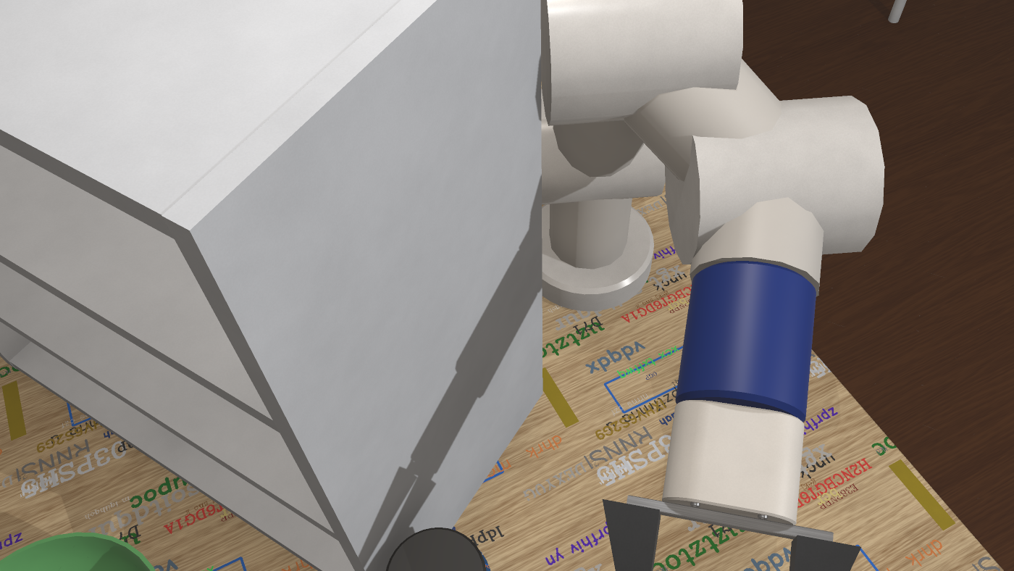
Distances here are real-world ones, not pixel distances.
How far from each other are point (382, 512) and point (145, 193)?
1.009 feet

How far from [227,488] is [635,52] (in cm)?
48.7

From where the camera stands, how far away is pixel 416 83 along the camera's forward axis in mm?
368

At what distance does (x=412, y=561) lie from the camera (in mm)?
555

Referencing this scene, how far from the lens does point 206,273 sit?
30.6cm

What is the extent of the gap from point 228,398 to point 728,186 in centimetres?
29.2

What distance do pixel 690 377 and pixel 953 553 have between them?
1.168ft

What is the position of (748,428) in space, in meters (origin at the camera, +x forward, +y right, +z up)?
(0.450, 0.127, -0.075)

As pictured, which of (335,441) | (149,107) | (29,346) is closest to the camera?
(149,107)

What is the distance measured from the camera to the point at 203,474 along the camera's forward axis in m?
0.716

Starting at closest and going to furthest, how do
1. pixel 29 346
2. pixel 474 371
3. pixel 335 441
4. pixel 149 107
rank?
pixel 149 107, pixel 335 441, pixel 474 371, pixel 29 346

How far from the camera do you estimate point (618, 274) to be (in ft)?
2.618

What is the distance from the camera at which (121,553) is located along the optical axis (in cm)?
64.3

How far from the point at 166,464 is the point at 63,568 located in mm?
108

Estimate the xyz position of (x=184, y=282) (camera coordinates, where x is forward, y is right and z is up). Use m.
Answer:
(0.461, -0.174, 0.002)

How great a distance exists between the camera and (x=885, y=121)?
84.05 inches

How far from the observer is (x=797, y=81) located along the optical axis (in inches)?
87.99

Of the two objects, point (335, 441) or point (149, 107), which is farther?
point (335, 441)

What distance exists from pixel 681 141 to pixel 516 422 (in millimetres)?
322

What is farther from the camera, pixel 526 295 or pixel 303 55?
pixel 526 295

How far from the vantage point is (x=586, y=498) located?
705mm

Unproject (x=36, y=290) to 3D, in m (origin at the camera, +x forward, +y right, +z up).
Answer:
(0.650, -0.358, -0.004)
